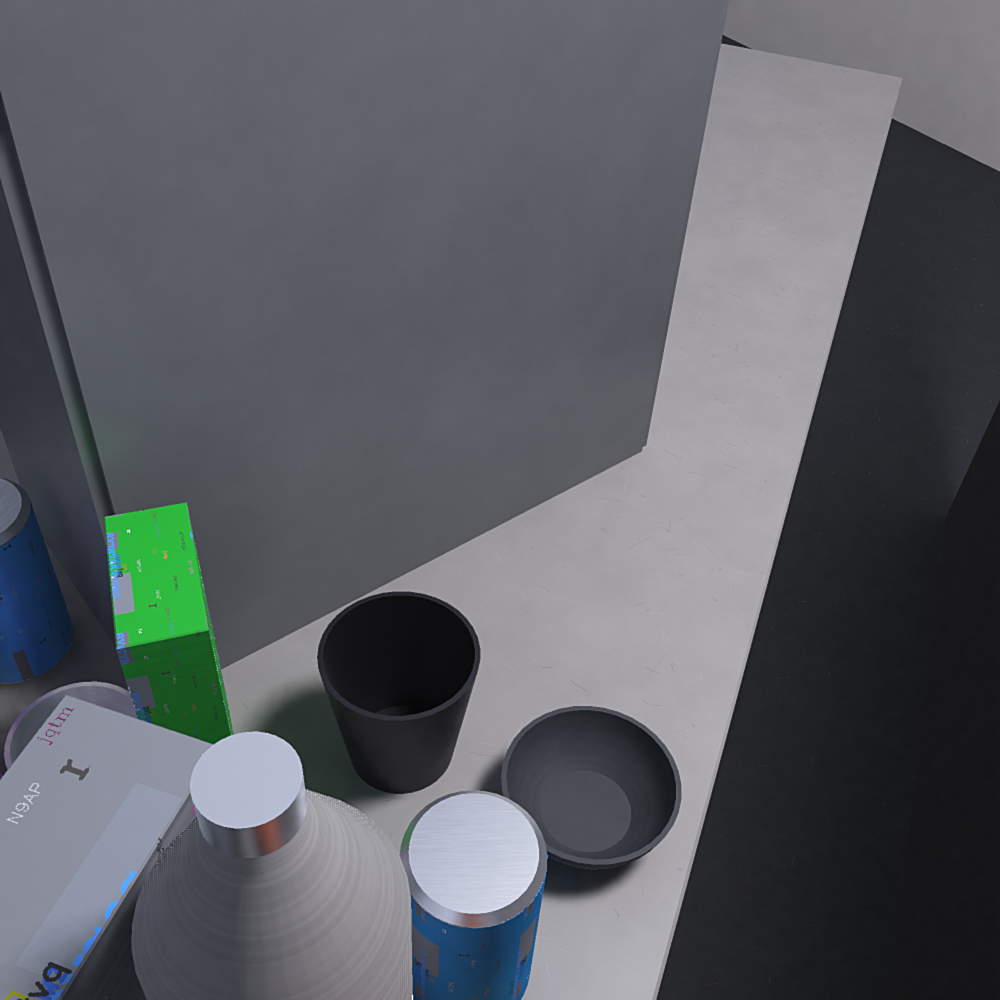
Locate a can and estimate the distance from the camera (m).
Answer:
(473, 896), 0.480 m

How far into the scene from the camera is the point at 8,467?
0.832m

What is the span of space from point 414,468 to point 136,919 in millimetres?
398

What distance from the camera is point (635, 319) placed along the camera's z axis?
2.524 feet

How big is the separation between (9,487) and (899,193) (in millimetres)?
2465

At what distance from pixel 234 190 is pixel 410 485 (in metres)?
0.256

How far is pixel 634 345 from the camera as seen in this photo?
787 millimetres

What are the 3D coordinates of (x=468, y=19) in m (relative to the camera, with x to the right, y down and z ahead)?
(-0.015, -0.231, 0.536)

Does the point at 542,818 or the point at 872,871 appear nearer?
the point at 542,818

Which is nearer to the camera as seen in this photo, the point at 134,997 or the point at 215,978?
the point at 215,978

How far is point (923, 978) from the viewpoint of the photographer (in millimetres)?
1161

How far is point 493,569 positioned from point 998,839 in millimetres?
602

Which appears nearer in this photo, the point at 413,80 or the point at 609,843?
the point at 413,80

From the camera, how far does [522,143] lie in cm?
60.6

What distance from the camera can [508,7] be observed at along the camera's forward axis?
0.547 meters

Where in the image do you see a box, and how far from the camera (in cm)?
[165, 623], 50.9 cm

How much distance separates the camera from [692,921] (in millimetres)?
1332

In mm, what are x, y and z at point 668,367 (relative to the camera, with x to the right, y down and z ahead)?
(145, -114, 961)

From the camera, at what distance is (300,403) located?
61.6cm
